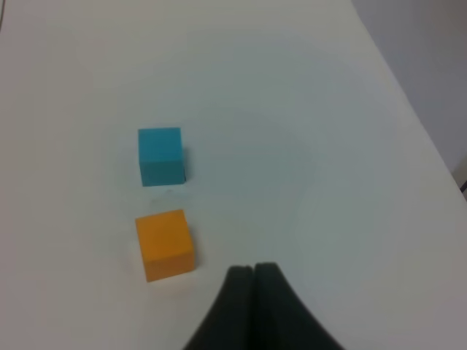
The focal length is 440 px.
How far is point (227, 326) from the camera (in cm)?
8.6
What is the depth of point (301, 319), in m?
0.09
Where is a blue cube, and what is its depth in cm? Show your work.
Position in the image: (161, 152)
Edges: (159, 128), (163, 184)
Apparent size = √((163 − 159)² + (184 − 128)²) = 56 px
Real size ≈ 5.5 cm
Distance = focal length × real size ÷ apparent size = 440 × 5.5 ÷ 56 = 43.2 cm
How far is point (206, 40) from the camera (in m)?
0.59
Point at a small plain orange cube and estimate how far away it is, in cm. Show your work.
Position in the image: (168, 251)
Edges: (159, 213), (172, 275)
Apparent size = √((172 − 159)² + (275 − 213)²) = 63 px
Real size ≈ 5.4 cm
Distance = focal length × real size ÷ apparent size = 440 × 5.4 ÷ 63 = 37.7 cm
